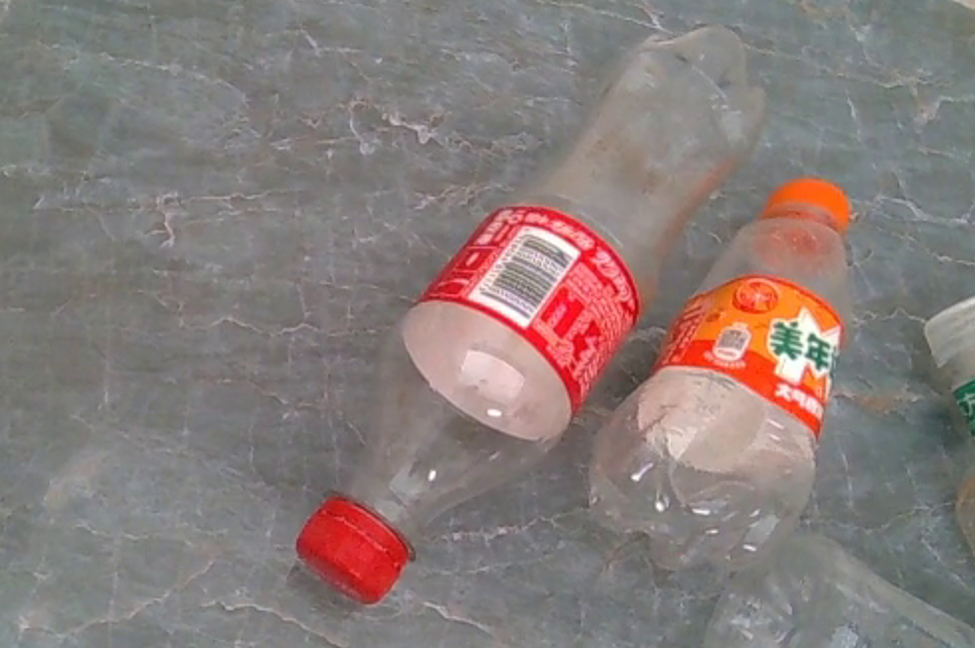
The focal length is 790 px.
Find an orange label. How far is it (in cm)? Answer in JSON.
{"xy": [743, 372], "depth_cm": 23.6}
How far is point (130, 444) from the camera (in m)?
0.256
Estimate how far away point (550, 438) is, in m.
0.237
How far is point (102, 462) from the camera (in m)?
0.253
